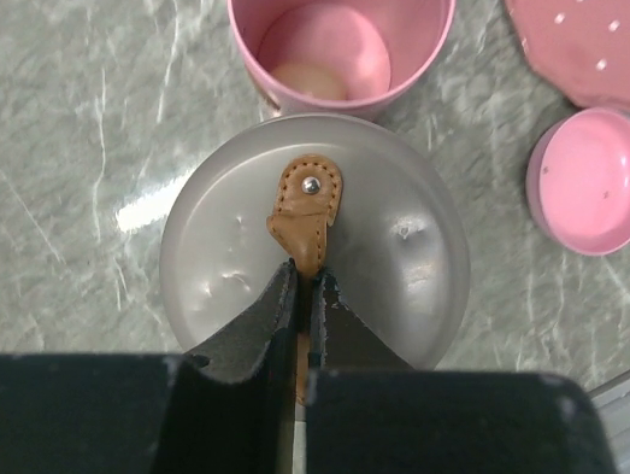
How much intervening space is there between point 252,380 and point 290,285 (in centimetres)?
6.1

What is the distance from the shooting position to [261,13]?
0.977 feet

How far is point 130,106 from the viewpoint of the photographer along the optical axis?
362 mm

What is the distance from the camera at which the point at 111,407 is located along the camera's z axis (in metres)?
0.03

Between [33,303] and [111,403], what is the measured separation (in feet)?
1.32

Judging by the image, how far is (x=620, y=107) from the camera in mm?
357

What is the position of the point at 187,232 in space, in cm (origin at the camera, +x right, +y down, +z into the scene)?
(-4.2, -0.2, 15.8)

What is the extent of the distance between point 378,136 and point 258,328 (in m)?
0.08

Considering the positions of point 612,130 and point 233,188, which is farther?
point 612,130

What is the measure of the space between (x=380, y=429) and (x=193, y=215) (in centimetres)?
13.6

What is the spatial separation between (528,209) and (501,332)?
105mm

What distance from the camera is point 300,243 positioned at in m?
0.14

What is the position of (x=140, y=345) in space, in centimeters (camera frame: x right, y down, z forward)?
(-13.9, 8.6, 38.2)

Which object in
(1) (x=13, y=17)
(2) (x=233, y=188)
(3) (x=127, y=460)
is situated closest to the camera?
(3) (x=127, y=460)

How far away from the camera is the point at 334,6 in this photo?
13.85 inches

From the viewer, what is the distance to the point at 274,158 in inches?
6.04

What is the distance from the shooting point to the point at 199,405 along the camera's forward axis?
0.144ft

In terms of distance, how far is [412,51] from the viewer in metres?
0.28

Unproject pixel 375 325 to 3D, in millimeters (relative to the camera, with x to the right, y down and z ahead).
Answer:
(20, 29, 155)

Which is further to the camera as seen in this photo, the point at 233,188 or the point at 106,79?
the point at 106,79

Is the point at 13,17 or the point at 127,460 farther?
the point at 13,17

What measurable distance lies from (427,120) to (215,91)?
16.8 cm

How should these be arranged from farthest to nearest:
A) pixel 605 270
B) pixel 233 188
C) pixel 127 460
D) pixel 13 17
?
pixel 605 270, pixel 13 17, pixel 233 188, pixel 127 460
